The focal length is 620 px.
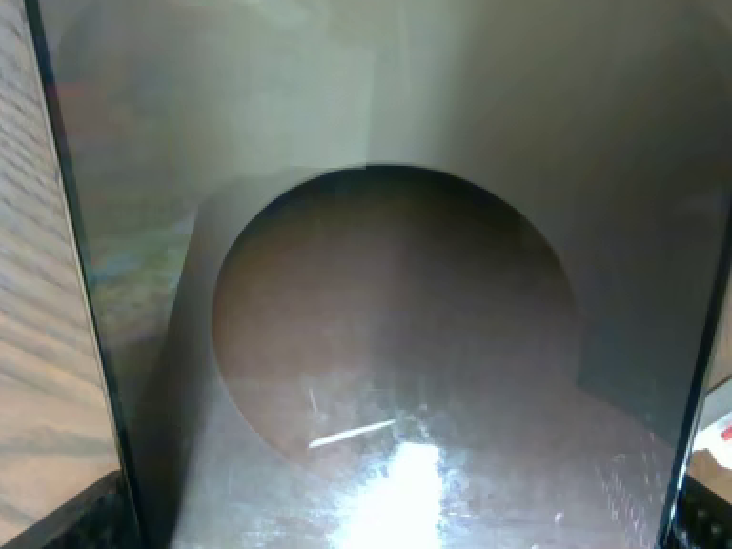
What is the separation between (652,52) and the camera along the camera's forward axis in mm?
65

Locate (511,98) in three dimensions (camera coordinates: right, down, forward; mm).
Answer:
(16, -20, 69)

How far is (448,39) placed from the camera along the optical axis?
67 millimetres

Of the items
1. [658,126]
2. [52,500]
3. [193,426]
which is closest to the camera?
[658,126]

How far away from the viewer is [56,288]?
18.1cm

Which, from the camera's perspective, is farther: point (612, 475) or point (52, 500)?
point (52, 500)

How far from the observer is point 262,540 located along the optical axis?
3.72 inches

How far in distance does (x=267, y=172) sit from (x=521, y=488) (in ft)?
0.180

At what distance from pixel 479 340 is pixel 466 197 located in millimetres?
19

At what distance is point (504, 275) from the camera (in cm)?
7.5

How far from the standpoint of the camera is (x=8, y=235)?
164 millimetres

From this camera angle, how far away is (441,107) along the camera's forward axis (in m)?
0.070

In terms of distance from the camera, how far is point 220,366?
84mm

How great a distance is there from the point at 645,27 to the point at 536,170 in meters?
0.019

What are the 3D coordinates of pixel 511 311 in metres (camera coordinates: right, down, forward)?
(0.018, 0.005, 0.077)

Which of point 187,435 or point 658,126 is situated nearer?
point 658,126

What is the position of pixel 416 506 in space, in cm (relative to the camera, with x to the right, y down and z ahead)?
(0.7, 3.4, 8.9)

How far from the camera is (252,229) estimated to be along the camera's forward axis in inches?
3.02

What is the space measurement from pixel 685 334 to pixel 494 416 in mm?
27

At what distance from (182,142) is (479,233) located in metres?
0.036

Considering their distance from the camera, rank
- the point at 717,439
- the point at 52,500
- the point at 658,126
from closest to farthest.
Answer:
the point at 658,126 < the point at 52,500 < the point at 717,439

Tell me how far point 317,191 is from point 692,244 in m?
0.045

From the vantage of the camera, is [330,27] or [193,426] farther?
[193,426]
